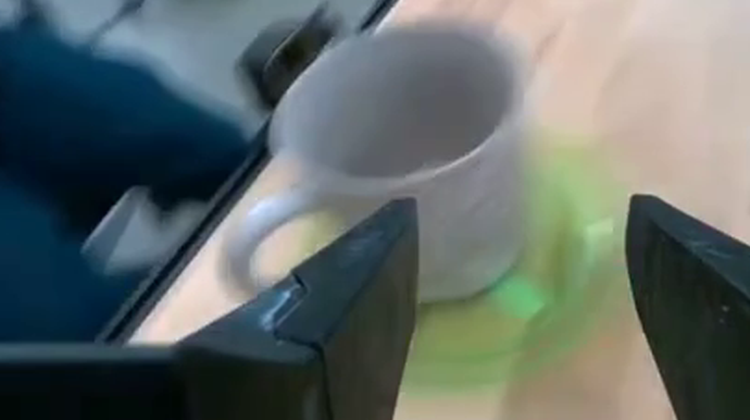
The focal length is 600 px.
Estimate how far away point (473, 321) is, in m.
0.27
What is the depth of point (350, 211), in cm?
22.2
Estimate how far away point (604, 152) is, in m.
0.33
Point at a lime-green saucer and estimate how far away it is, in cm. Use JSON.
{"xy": [491, 335], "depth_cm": 26.5}
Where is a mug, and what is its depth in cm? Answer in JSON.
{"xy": [397, 121], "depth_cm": 29.7}
